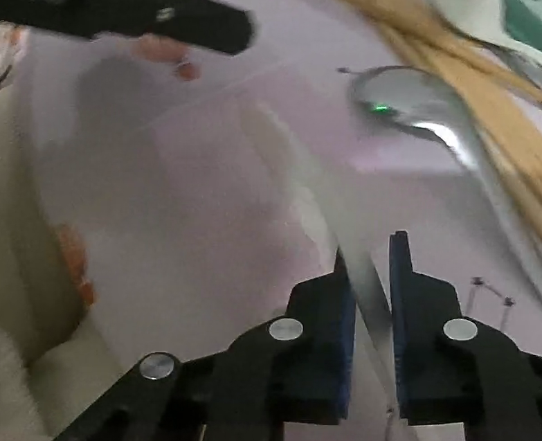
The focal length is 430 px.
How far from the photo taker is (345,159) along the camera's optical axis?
159 millimetres

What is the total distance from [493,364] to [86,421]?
72 mm

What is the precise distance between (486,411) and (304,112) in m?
0.14

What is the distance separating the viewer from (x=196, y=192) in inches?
6.17

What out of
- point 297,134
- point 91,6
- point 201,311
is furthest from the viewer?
point 297,134

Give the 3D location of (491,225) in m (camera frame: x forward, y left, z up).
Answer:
(0.146, -0.083, -0.004)

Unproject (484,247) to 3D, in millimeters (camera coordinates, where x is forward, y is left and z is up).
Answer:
(143, -77, -12)

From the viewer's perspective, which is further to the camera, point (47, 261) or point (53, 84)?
point (53, 84)

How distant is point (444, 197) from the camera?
0.499 ft

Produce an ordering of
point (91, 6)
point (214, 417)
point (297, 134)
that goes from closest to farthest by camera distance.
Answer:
point (214, 417) → point (91, 6) → point (297, 134)

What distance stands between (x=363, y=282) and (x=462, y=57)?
5.67 inches

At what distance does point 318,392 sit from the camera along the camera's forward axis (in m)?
0.07

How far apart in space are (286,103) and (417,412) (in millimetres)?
134

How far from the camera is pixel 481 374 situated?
2.53 inches

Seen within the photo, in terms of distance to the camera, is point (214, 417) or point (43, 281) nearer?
point (214, 417)

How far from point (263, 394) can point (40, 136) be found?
0.515ft

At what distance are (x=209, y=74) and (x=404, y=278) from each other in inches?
5.09

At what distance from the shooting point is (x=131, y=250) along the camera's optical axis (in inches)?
5.80

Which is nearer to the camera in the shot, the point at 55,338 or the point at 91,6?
the point at 91,6

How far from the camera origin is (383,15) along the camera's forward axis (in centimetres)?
19.4

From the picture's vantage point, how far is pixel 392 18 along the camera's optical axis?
194 mm

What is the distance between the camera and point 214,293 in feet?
0.47

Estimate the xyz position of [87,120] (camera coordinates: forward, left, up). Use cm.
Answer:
(17.0, 8.2, 3.9)
